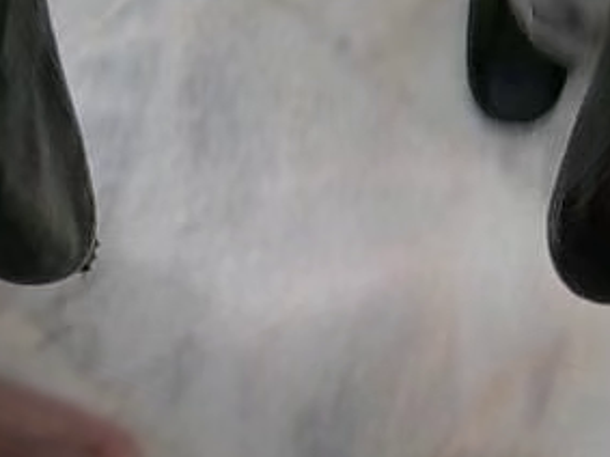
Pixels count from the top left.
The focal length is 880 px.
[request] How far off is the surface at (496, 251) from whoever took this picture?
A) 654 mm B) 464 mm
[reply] A
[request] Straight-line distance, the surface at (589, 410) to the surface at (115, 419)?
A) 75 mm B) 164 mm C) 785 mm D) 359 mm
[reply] D
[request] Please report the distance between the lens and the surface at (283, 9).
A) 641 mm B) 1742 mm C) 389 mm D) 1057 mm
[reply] A
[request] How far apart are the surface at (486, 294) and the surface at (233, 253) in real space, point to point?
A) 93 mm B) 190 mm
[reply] B
